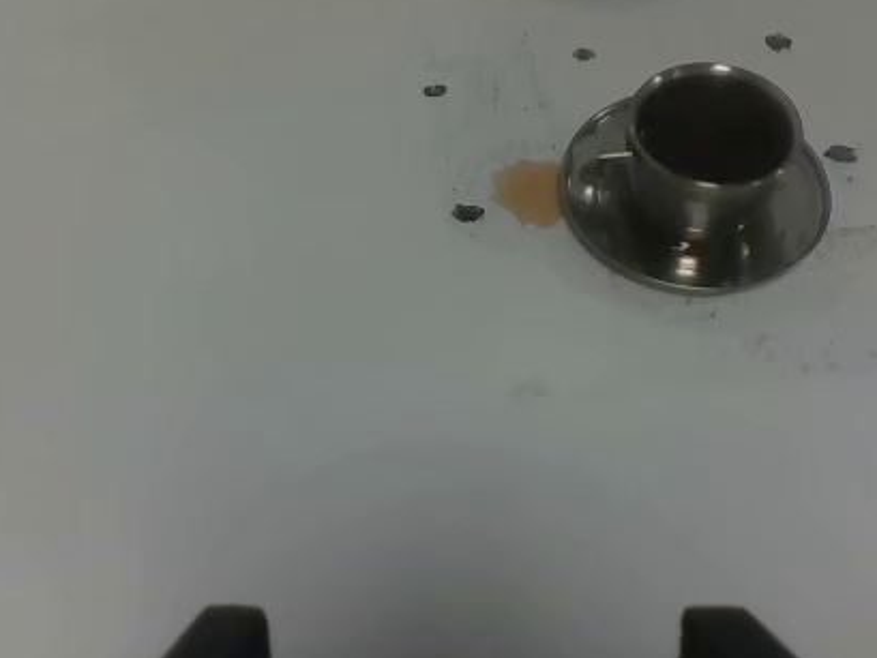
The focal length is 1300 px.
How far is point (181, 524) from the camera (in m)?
0.381
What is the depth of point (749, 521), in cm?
38.7
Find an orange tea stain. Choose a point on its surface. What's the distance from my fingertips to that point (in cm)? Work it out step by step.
Where the fingertips would meet: at (482, 653), depth ~ 12.4 cm
Orange tea stain: at (530, 193), depth ~ 46.1 cm
Forward = object depth - fingertip depth = 46.1 - 12.4 = 33.7 cm
Right of the fingertips ~ 2.6 cm
Down from the fingertips ~ -8.1 cm
Straight-line distance = sqrt(forward**2 + right**2 + down**2) = sqrt(33.7**2 + 2.6**2 + (-8.1)**2) = 34.8 cm
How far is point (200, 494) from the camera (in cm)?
38.8
